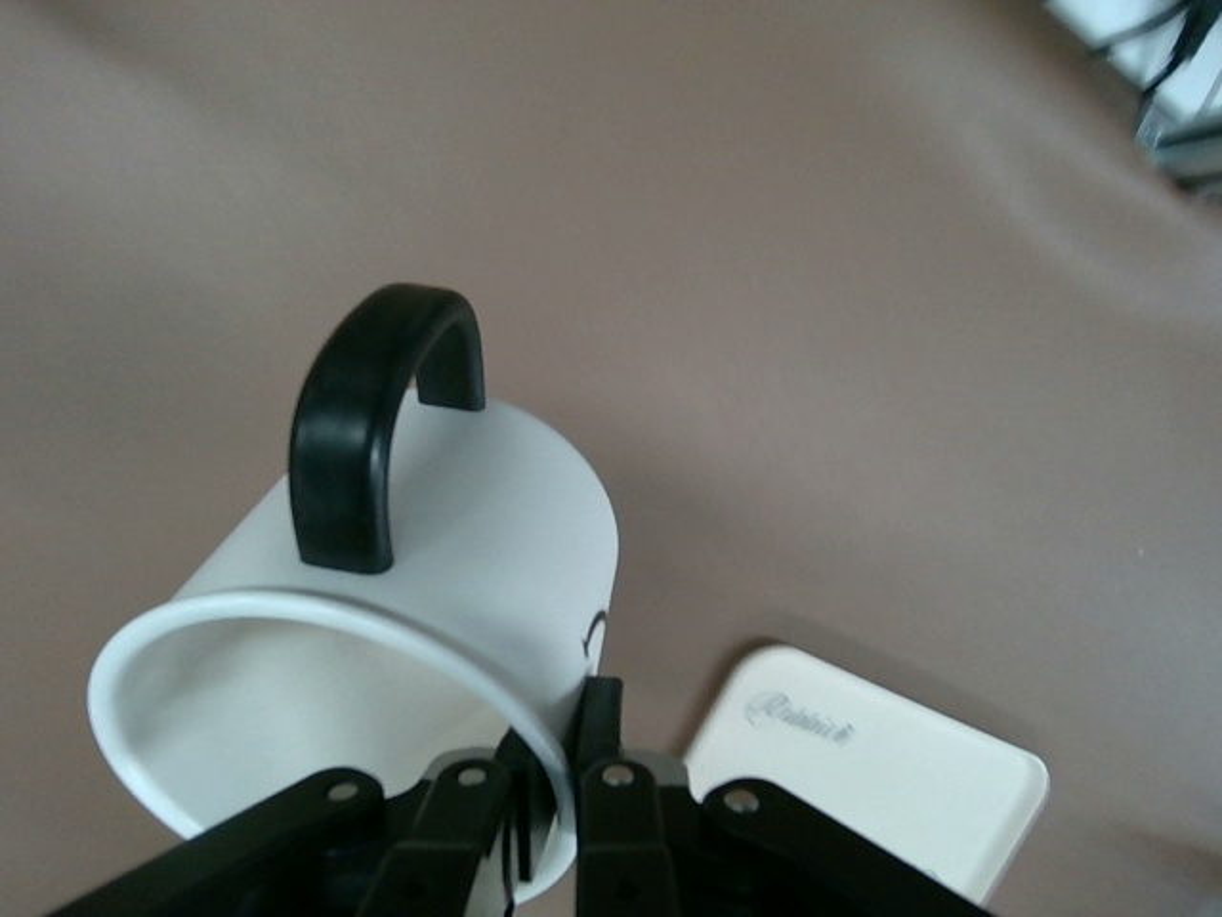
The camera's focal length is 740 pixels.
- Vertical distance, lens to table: 422 mm
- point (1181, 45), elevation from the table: 20 mm
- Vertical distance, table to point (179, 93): 0 mm
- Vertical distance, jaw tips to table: 277 mm
